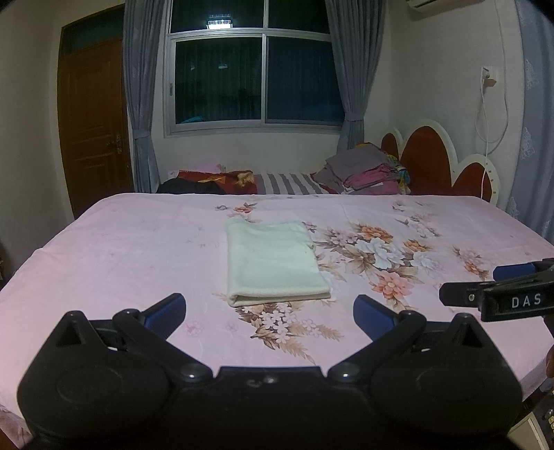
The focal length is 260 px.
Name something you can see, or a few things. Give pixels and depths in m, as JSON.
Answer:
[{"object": "cream cloth", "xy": [274, 260], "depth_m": 0.496}, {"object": "bed", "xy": [121, 249], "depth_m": 0.546}]

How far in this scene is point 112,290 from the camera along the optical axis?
1.363 ft

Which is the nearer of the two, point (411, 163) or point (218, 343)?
point (218, 343)

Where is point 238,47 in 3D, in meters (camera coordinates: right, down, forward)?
(-0.302, -1.694, 1.852)

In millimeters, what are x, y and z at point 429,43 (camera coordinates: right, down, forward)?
(1225, -1489, 1283)

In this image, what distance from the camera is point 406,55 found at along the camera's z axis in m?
1.62

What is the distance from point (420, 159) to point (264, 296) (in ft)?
5.93

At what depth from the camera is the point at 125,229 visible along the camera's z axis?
0.64 metres

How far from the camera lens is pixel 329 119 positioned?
2.22m

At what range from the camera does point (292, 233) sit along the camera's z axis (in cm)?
58.9

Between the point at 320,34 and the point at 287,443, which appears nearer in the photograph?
the point at 287,443

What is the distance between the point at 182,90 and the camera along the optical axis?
1966mm

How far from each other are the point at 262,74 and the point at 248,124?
50.1cm

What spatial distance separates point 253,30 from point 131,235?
2.20 metres

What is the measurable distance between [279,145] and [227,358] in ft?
7.12

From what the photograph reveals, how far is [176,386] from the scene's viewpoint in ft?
0.18

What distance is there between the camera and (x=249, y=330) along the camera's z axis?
375 mm

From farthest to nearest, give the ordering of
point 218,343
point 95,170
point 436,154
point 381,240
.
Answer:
1. point 95,170
2. point 436,154
3. point 381,240
4. point 218,343
